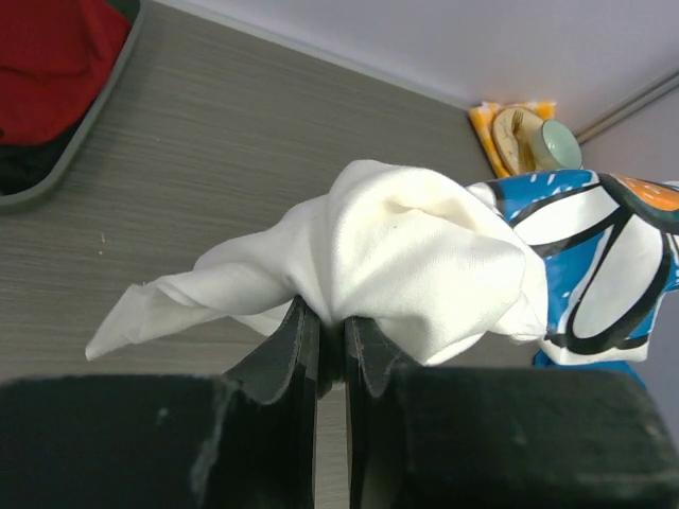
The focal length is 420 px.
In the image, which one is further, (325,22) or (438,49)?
(438,49)

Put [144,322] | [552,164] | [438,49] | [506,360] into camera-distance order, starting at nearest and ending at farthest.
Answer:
1. [144,322]
2. [506,360]
3. [438,49]
4. [552,164]

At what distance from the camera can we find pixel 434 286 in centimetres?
13.3

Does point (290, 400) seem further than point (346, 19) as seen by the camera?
No

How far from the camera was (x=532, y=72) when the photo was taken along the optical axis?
77.2 centimetres

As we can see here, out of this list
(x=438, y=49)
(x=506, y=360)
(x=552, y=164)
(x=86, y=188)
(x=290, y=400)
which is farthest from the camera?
(x=552, y=164)

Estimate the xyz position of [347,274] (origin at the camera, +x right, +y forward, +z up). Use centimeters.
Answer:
(0.2, 12.6, -0.5)

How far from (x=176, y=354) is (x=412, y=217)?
385 millimetres

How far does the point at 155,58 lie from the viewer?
0.56 m

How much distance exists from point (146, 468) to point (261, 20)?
741mm

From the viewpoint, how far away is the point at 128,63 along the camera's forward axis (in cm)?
53.6

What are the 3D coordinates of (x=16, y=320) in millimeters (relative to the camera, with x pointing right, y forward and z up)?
(-312, 396, -61)

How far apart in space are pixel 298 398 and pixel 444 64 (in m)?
0.79

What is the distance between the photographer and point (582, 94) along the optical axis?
0.83 metres

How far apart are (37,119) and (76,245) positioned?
0.424 ft

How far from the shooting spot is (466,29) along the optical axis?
0.68 meters

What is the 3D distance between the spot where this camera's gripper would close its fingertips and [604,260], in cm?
15.1

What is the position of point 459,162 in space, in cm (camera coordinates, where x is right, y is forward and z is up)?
(21.7, 75.5, 17.1)

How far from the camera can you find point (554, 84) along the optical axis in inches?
31.64

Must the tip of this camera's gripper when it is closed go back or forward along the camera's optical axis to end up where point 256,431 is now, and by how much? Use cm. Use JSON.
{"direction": "back", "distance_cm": 10.2}

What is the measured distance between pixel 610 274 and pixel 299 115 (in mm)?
517

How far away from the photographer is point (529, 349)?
678 millimetres

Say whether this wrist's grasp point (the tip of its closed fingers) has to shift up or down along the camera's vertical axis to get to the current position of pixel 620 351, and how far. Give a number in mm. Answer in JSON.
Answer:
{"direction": "down", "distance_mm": 30}

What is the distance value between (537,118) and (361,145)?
40.8 centimetres

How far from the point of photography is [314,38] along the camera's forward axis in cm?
68.6

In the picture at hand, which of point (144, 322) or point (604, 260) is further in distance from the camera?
point (604, 260)

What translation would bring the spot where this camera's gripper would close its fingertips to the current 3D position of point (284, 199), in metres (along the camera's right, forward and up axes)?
(-0.073, 0.420, 0.096)
